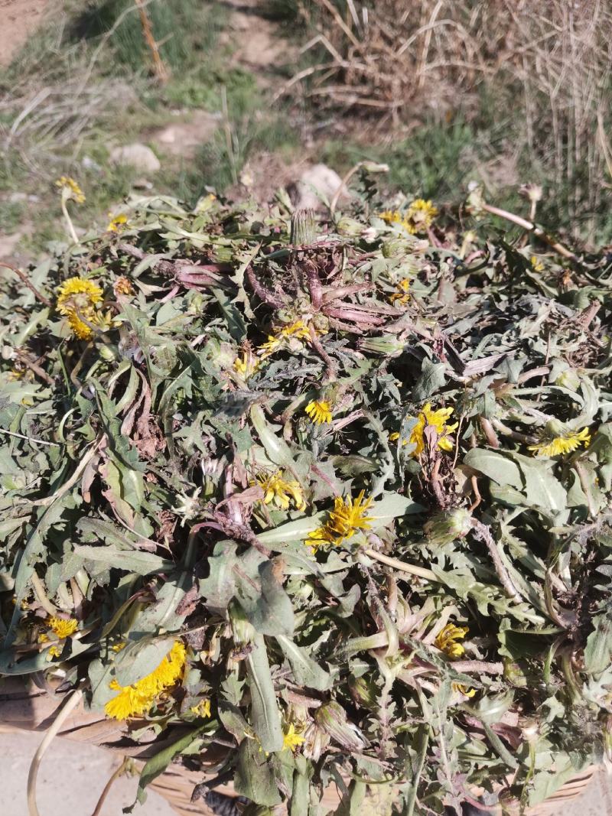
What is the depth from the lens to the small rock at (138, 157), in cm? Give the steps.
Edge pixels: (112, 150), (160, 168)
True size across the view ≈ 9.5 cm
Size in pixels = √((160 - 112)² + (168 - 150)²) = 51 px
Focal length ≈ 660 px
Depth = focal length × true size / size in pixels = 660 × 9.5 / 51 = 122.9 cm
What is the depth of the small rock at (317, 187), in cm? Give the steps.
Edge pixels: (292, 205), (342, 179)
True size across the view ≈ 9.1 cm
Size in pixels = √((342 - 292)² + (205 - 179)²) = 56 px
Depth = focal length × true size / size in pixels = 660 × 9.1 / 56 = 107.2 cm
